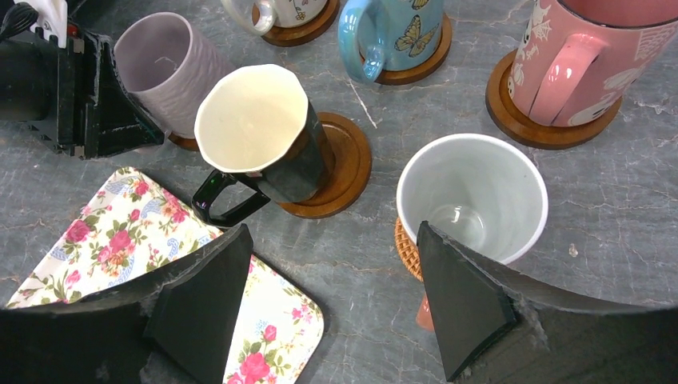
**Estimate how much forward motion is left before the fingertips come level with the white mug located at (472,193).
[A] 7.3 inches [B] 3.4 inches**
B

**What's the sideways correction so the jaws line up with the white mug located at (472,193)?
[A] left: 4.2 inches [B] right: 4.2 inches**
B

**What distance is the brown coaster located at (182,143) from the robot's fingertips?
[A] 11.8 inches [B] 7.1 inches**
A

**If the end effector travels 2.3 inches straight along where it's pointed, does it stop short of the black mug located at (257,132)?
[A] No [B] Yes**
B

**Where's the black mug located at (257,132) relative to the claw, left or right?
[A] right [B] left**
B

